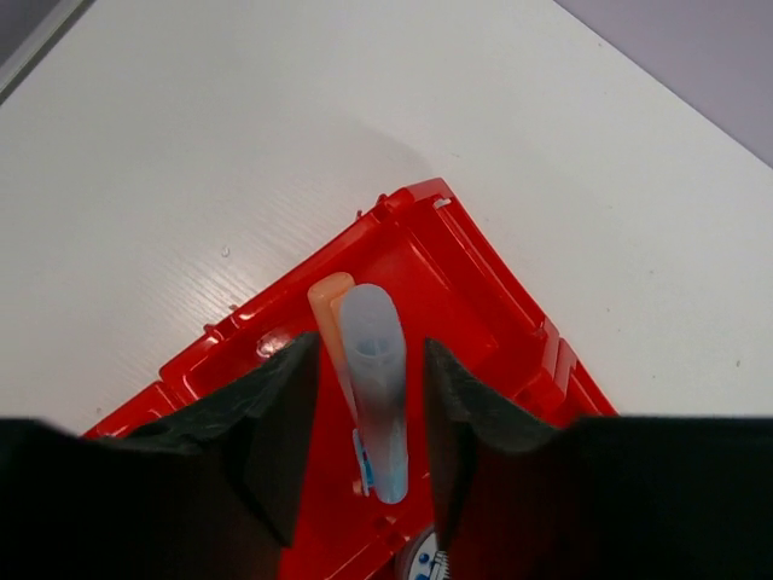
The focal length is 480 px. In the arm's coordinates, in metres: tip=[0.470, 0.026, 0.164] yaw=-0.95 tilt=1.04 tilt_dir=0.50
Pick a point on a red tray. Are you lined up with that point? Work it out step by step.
Red tray: pixel (417, 244)
Going straight down, the gripper lands at: (367, 347)
Offset right in the image ≈ 0.051 m
Offset up in the image ≈ 0.069 m
Image right, in the arm's axes = (cos(yaw), sin(yaw)) = (cos(-0.95), sin(-0.95)) = (0.582, -0.813)
Image up, in the arm's axes = (-sin(yaw), cos(yaw)) = (0.813, 0.582)
Move = offset right × image right + offset up × image up = 0.051 × (0.582, -0.813) + 0.069 × (0.813, 0.582) = (0.086, -0.001) m
New position = tip + move = (0.470, 0.026) + (0.086, -0.001) = (0.556, 0.025) m
Distance to move = √(0.086² + (-0.001)²) = 0.086 m
Lined up (within 0.02 m)? 0.086 ≥ 0.02, so no
